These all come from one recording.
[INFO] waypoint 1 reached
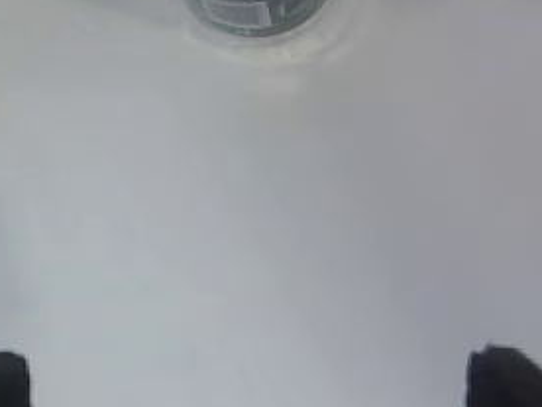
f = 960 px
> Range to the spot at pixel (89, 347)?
0.352 m
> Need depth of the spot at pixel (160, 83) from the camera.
0.357 m
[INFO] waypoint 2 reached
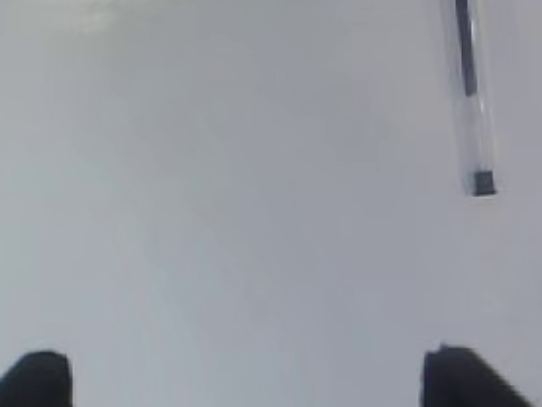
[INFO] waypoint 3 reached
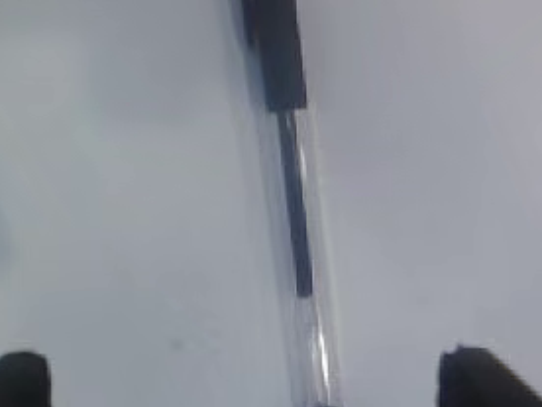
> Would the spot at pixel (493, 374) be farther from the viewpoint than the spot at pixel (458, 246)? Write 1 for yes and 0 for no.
0
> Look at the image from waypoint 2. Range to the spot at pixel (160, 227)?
0.342 m
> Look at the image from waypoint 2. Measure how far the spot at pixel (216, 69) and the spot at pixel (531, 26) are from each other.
0.117 m
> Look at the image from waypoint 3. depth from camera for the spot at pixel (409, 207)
0.248 m
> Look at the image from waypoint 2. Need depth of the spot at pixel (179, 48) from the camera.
0.344 m
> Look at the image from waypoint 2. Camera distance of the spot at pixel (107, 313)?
0.340 m
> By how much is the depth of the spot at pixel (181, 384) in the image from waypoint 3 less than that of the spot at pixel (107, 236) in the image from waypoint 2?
0.106 m
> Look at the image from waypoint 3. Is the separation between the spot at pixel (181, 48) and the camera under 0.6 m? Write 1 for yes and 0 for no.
1
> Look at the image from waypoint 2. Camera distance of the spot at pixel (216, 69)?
0.346 m
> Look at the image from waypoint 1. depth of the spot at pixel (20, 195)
0.357 m
